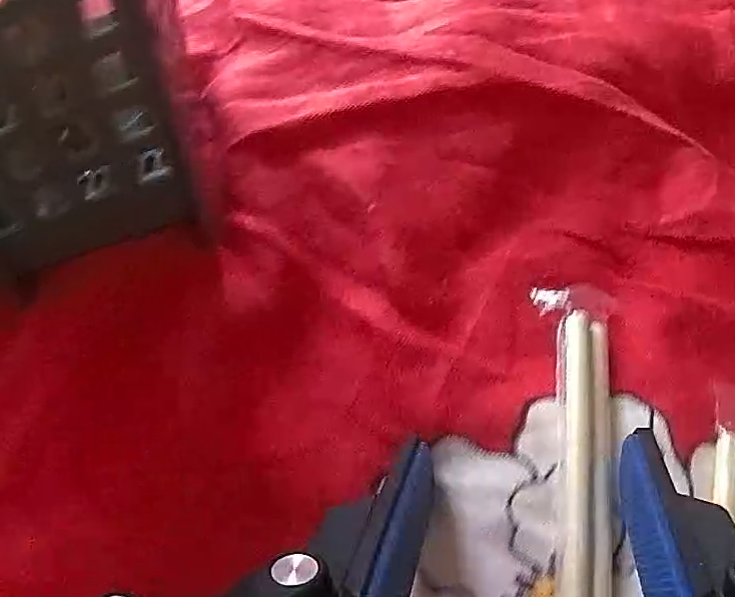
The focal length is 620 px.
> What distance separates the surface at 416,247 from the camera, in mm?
It's about 144 mm away.
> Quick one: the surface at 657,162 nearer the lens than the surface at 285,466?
no
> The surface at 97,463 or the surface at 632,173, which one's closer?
The surface at 97,463, by the look of it.
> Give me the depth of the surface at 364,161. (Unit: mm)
Its depth is about 152 mm.
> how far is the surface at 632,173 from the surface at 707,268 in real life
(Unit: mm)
Just about 32 mm.
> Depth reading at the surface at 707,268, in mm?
136 mm from the camera.
